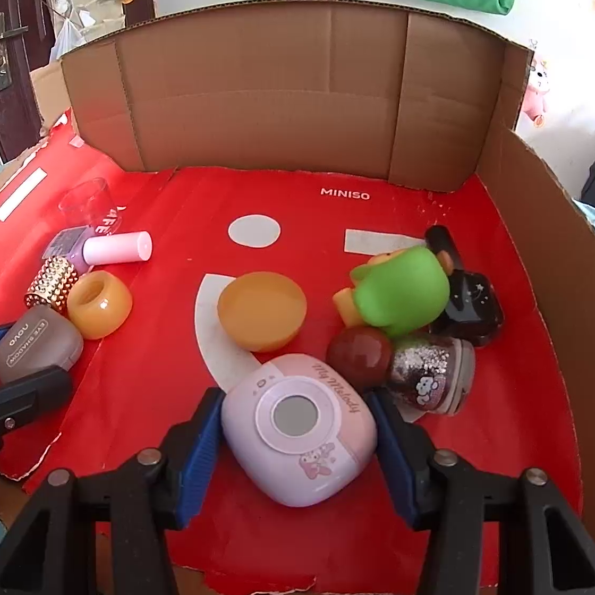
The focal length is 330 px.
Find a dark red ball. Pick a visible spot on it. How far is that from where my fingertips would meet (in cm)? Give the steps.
Where the fingertips would meet: at (298, 402), depth ≈ 12.9 cm
Dark red ball: at (360, 356), depth ≈ 11.8 cm
Ahead = object depth − fingertip depth = 11.8 − 12.9 = -1.1 cm
Right of the fingertips ≈ 2.3 cm
Down from the fingertips ≈ -2.0 cm
Distance = √(ahead² + right² + down²) = √((-1.1)² + 2.3² + (-2.0)²) = 3.2 cm
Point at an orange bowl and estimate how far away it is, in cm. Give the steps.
Location: (262, 311)
Edges: (216, 312), (306, 312)
Apparent span = 306 − 216 = 90 px
True span ≈ 3.8 cm
Depth = focal length × true span ÷ apparent span = 330 × 3.8 ÷ 90 = 13.9 cm
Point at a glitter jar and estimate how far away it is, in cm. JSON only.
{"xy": [431, 377], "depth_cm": 10.7}
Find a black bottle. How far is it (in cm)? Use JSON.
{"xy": [468, 295], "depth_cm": 13.7}
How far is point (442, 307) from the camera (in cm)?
11.8
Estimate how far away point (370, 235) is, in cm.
19.5
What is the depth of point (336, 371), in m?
0.121
